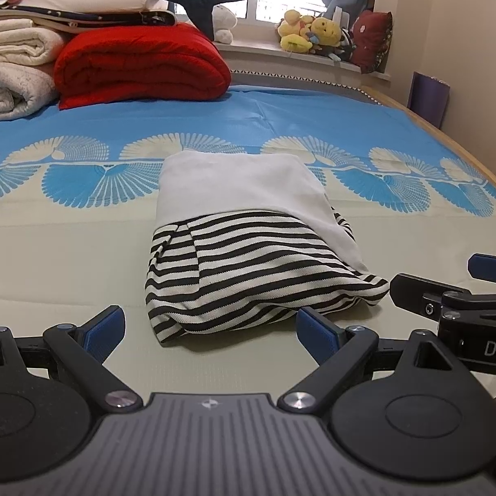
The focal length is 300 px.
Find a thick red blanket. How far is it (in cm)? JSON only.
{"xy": [106, 65], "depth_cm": 79.9}
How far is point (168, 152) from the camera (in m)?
0.638
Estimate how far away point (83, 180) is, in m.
0.538
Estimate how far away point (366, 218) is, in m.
0.502
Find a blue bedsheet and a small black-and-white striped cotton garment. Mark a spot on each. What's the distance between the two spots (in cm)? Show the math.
Blue bedsheet: pixel (97, 155), depth ≈ 61.6 cm
Small black-and-white striped cotton garment: pixel (233, 270), depth ≈ 29.9 cm
Offset across the image ≈ 34.9 cm
Depth offset = 61.6 - 29.9 = 31.7 cm
Straight-line distance = sqrt(offset across the image^2 + depth offset^2) = sqrt(34.9^2 + 31.7^2) = 47.1 cm
